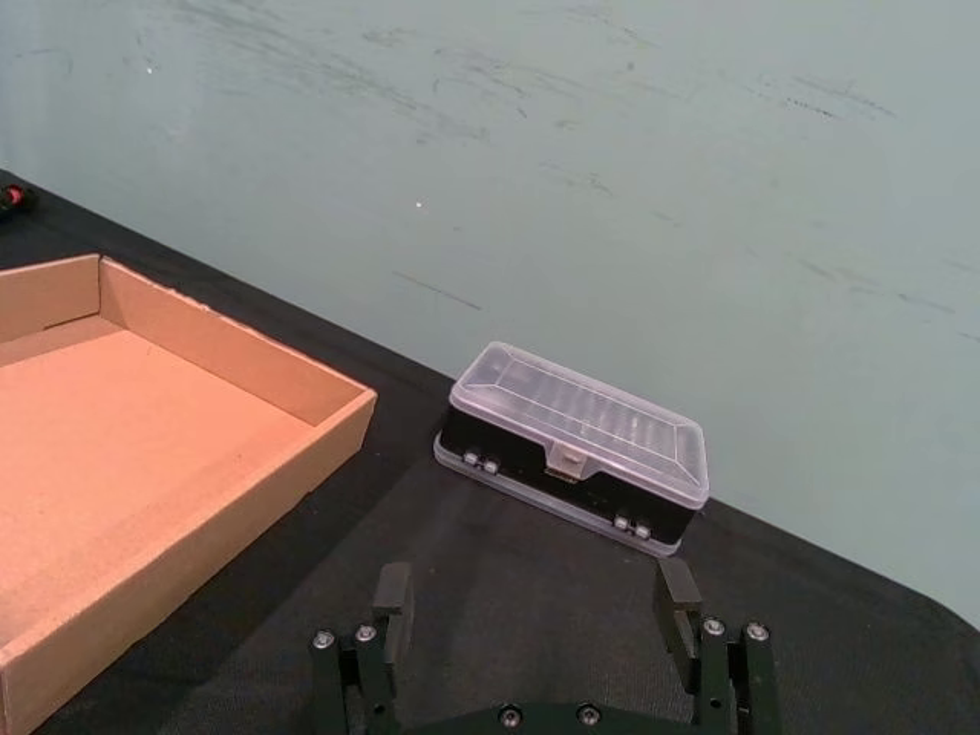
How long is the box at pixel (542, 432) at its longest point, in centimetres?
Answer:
15.4 cm
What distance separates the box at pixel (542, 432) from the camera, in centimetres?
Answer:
34.3 cm
